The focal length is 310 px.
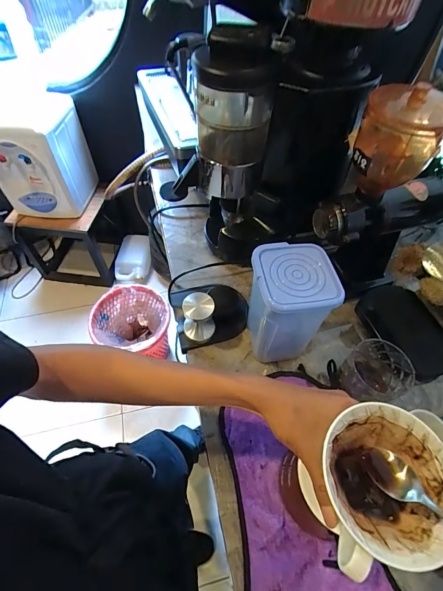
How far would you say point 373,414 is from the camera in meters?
0.296

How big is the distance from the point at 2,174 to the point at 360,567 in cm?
147.1

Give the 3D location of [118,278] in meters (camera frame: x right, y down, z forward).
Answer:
(-0.587, -0.103, 1.724)

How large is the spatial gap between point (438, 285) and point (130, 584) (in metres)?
0.537

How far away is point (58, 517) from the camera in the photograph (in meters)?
0.268

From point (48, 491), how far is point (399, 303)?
0.600m

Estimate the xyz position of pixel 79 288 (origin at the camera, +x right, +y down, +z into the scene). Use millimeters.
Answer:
(-817, -41, 1742)

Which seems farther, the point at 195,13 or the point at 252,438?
the point at 195,13

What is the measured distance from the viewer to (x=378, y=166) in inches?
17.72

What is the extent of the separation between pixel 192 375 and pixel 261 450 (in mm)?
207

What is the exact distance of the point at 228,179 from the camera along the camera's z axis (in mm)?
505

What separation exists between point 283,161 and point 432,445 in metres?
0.499

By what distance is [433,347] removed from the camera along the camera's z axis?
0.546m

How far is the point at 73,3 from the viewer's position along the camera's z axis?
1.784m

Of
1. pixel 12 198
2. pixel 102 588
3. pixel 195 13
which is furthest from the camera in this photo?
pixel 12 198

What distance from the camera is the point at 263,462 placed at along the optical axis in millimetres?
451

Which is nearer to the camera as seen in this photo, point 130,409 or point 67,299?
point 130,409

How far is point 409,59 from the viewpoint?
61.0cm

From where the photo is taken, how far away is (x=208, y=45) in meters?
0.381

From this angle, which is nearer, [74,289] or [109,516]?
[109,516]

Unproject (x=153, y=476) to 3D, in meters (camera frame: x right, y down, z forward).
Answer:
(-0.112, 0.294, 0.516)

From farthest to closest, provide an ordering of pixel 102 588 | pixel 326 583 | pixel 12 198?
pixel 12 198
pixel 326 583
pixel 102 588

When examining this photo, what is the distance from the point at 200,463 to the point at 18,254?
1602 mm
